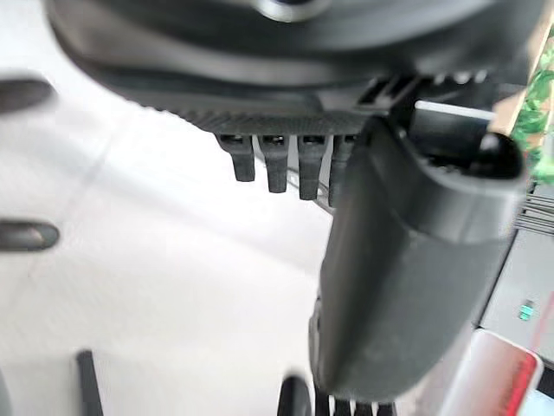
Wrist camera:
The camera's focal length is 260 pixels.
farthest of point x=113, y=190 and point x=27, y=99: point x=113, y=190
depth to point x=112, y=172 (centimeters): 56.3
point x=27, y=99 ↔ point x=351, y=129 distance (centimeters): 64.8
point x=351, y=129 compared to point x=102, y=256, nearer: point x=351, y=129
